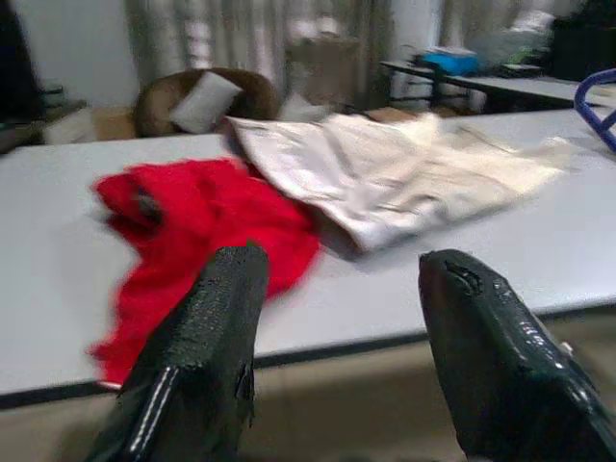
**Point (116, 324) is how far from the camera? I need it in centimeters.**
About 28.8 cm from the camera.

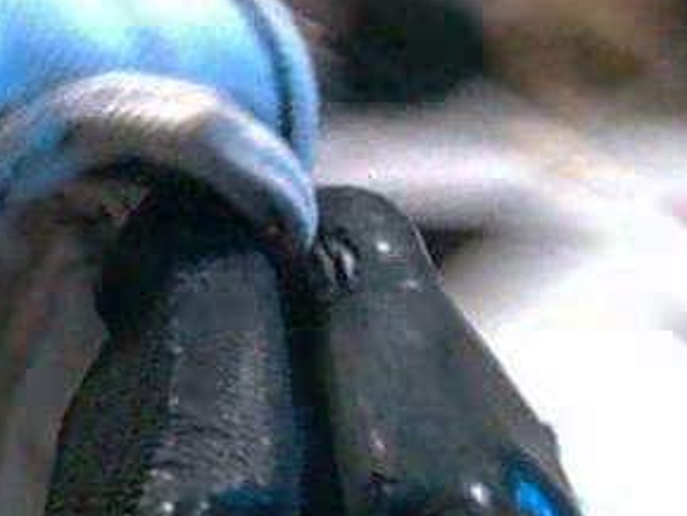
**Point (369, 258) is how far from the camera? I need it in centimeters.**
About 7.6 cm from the camera.

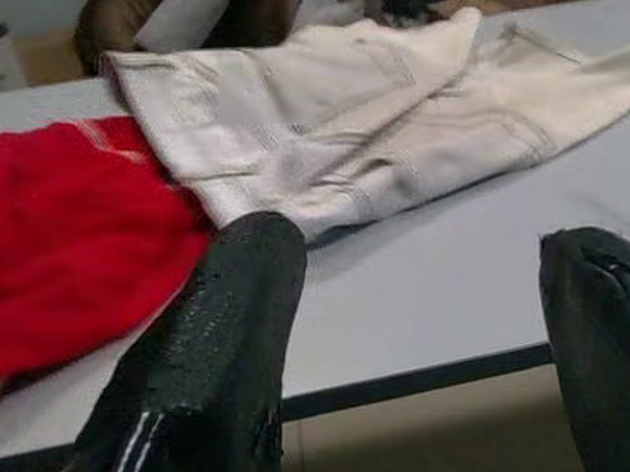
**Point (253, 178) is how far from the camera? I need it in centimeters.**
About 44.7 cm from the camera.

